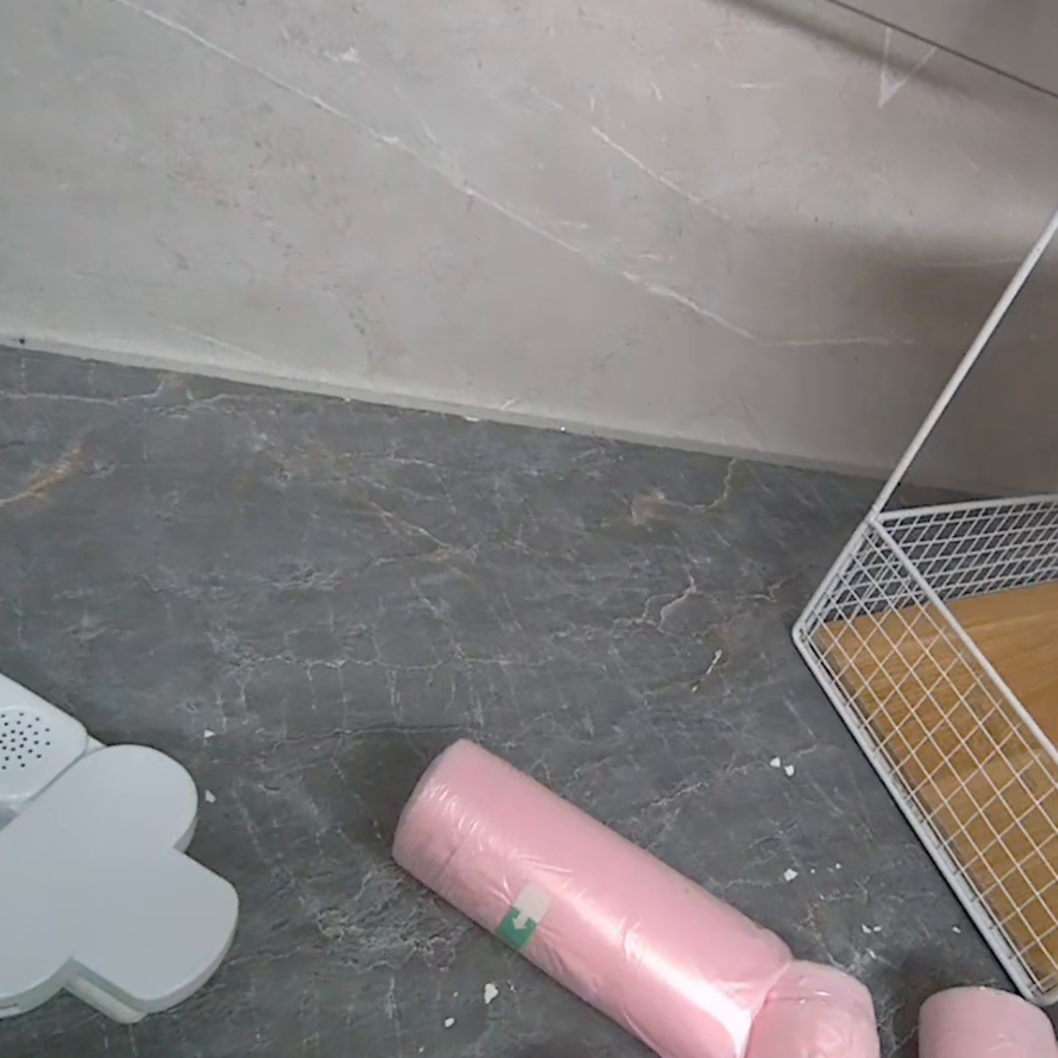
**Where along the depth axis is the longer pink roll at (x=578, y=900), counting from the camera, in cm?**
29.8 cm

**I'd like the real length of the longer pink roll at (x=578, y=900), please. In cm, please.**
12.6 cm

